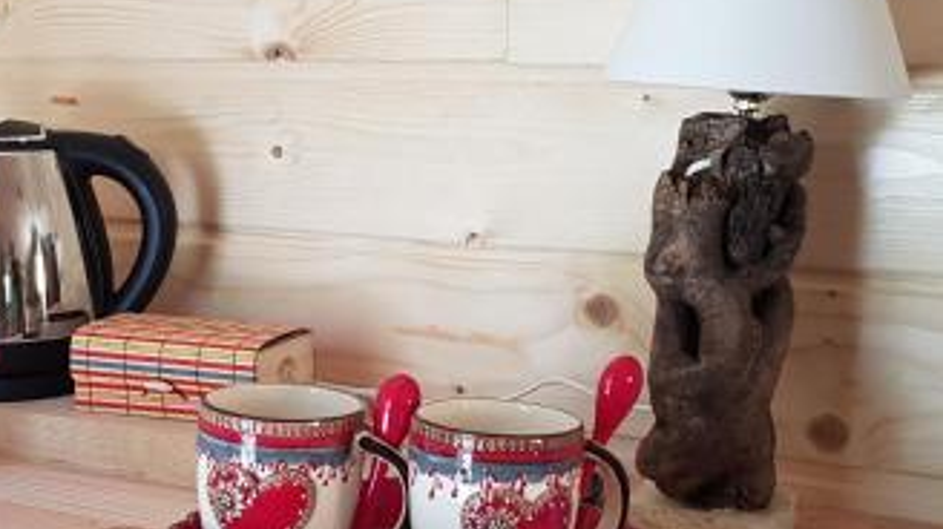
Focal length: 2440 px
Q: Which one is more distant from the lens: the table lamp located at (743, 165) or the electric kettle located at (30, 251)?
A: The electric kettle.
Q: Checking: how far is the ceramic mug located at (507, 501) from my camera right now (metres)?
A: Approx. 1.27m.
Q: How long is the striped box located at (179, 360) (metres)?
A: Approx. 0.16m.
